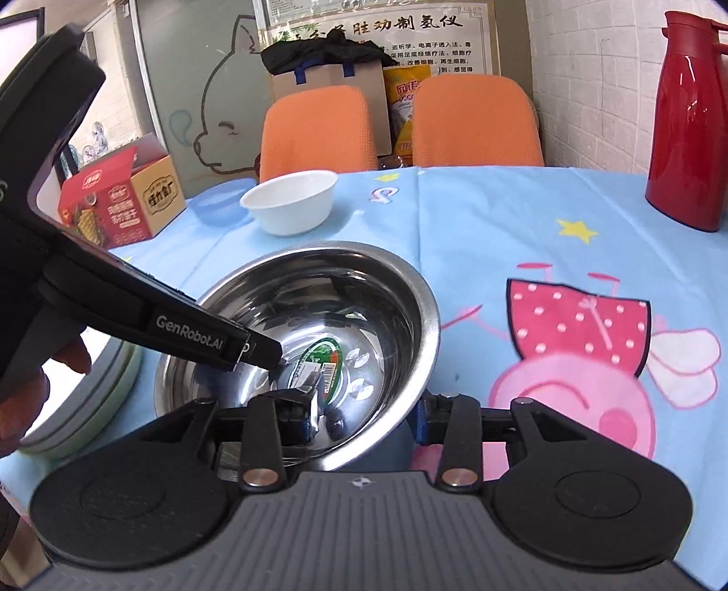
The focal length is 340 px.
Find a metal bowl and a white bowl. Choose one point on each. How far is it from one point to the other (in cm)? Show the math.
Metal bowl: at (350, 306), depth ≈ 18.4 cm
White bowl: at (291, 204), depth ≈ 32.6 cm
Gap across the image ≈ 11.7 cm
Depth gap = 32.6 - 18.4 = 14.2 cm
Straight-line distance = √(gap across the image² + depth gap²) = √(11.7² + 14.2²) = 18.4 cm
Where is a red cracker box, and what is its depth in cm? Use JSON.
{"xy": [119, 200], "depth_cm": 42.1}
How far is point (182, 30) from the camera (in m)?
1.082
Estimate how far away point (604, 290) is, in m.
0.222
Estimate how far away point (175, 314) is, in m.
0.101
